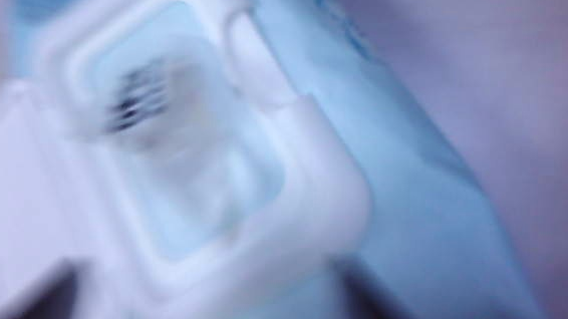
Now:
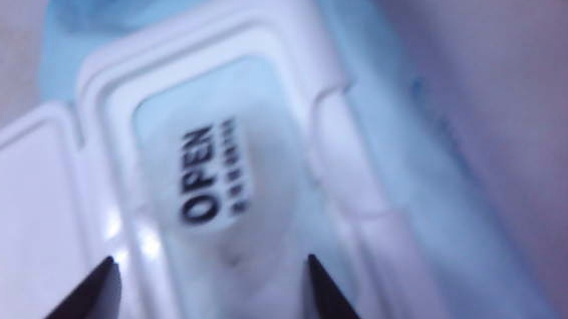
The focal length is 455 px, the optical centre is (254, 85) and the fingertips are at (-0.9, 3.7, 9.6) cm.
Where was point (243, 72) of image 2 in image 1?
[166, 16]
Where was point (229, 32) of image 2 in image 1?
out of view
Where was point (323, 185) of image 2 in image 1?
[241, 90]
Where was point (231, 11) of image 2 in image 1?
out of view
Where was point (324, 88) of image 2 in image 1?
[229, 12]
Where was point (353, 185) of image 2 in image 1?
[265, 85]
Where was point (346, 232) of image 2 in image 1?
[266, 123]
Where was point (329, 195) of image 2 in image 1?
[248, 97]
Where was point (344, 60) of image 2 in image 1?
out of view
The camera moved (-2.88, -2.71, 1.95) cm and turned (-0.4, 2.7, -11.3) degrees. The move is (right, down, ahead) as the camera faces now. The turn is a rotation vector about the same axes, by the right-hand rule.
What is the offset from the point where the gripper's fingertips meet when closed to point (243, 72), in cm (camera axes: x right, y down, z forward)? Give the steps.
Match in image 1: (166, 16)
Lens distortion: small
With the camera's turn undone = (166, 16) rotated by (0.4, -2.7, 11.3) degrees = (159, -6)
Disparity in x = 159 - 243 = -84 px
Pixels from centre = 159 - 254 = -95 px
Depth = (focal length · move right - pixels from centre · move ahead) / disparity = (455 · (-2.88) - (-95) · 1.95) / (-84) = (-1310.4 - (-185.25)) / (-84) = -1125.15 / (-84) = 13.4 cm
Right of the camera = (x - centre x) · depth / focal length = (243 - 254) · 13.4 / 455 = -0.3 cm
Down from the camera = (y - centre y) · depth / focal length = (72 - 85) · 13.4 / 455 = -0.4 cm
From the fingertips = (right, down, depth) - fingertips = (-0.3, -0.4, 13.4) - (-0.9, 3.7, 9.6) = (0.6, -4.1, 3.8) cm
If I closed now, would that point be between the fingertips? no
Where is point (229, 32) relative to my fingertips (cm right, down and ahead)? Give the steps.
Match in image 1: out of view, so can't triangulate
Depth by eye ≈ 14.1 cm
Right of the camera = (x - centre x) · depth / focal length = (229 - 254) · 14.1 / 455 = -0.8 cm
Down from the camera = (y - centre y) · depth / focal length = (32 - 85) · 14.1 / 455 = -1.6 cm
From the fingertips = (right, down, depth) - fingertips = (-0.8, -1.6, 14.1) - (-0.9, 3.7, 9.6) = (0.1, -5.3, 4.5) cm
If I closed now, would that point be between the fingertips? no
